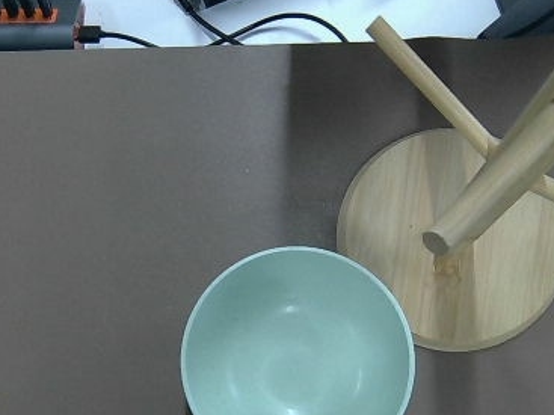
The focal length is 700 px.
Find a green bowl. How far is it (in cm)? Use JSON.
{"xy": [299, 352], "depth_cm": 45.0}
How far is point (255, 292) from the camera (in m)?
0.435
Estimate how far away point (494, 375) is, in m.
0.452
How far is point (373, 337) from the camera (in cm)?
42.8
